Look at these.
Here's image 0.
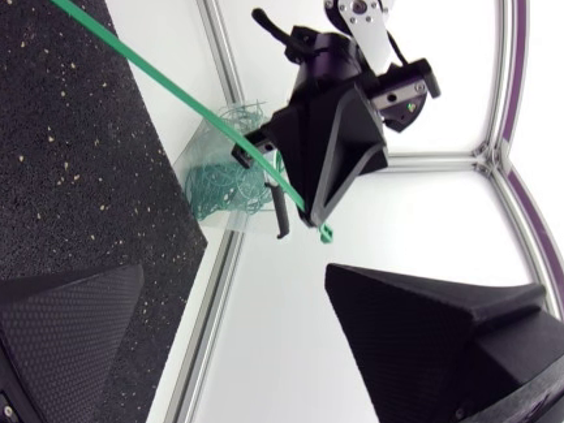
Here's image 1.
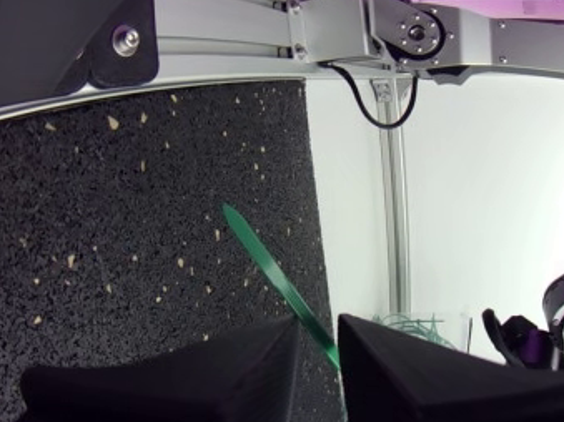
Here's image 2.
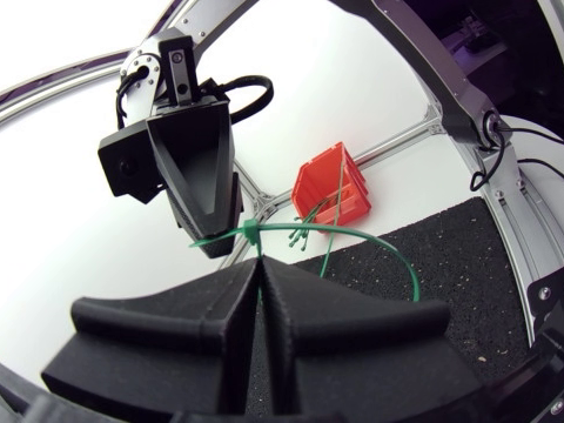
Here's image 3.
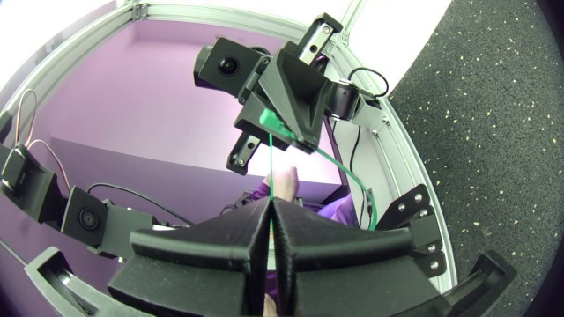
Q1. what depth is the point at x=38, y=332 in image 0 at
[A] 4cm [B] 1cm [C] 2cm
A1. [A] 4cm

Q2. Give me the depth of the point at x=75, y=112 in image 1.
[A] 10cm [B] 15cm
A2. [B] 15cm

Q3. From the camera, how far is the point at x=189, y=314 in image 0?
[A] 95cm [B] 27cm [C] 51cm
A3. [C] 51cm

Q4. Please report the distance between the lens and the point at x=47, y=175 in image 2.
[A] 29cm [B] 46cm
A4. [B] 46cm

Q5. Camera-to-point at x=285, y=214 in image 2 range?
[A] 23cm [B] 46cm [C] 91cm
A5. [C] 91cm

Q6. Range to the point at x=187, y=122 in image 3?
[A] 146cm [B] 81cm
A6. [A] 146cm

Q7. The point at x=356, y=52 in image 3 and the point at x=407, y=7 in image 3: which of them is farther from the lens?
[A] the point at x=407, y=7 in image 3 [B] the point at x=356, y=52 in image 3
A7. [B] the point at x=356, y=52 in image 3

